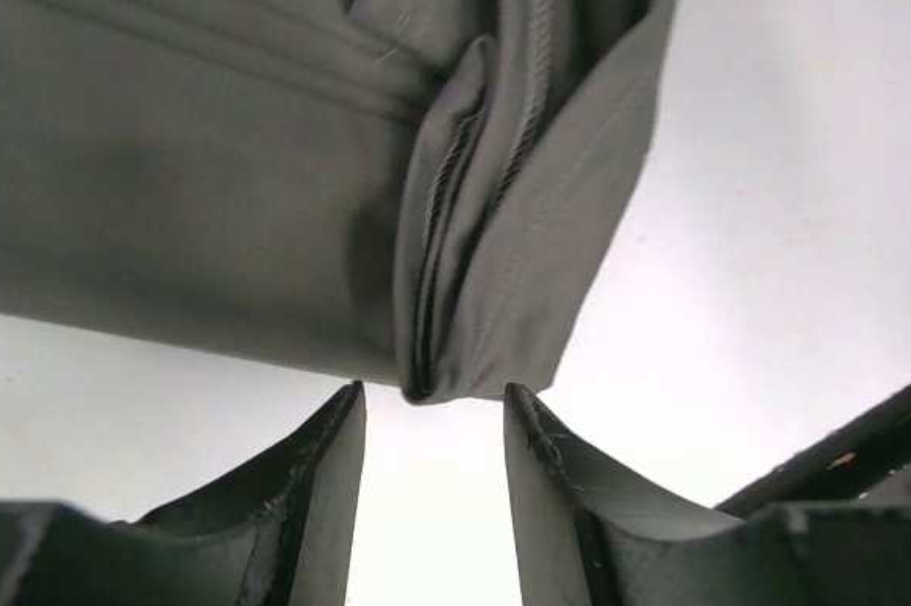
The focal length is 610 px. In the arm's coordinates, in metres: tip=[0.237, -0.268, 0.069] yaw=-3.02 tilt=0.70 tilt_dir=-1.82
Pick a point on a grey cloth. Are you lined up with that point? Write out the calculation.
Grey cloth: pixel (349, 161)
Going straight down, the gripper lands at: (393, 353)
Gap right in the picture ≈ -0.010 m
Gap up in the picture ≈ 0.058 m
Picture right, in the arm's axes = (cos(yaw), sin(yaw)) = (cos(-3.02), sin(-3.02)) = (-0.993, -0.121)
Picture up, in the arm's axes = (-sin(yaw), cos(yaw)) = (0.121, -0.993)
Move = gap right × picture right + gap up × picture up = -0.010 × (-0.993, -0.121) + 0.058 × (0.121, -0.993) = (0.017, -0.056) m
Target = tip + move = (0.237, -0.268) + (0.017, -0.056) = (0.254, -0.324) m
Length of the move = √(0.017² + (-0.056)²) = 0.059 m
Lined up (within 0.02 m)? 0.059 ≥ 0.02, so no
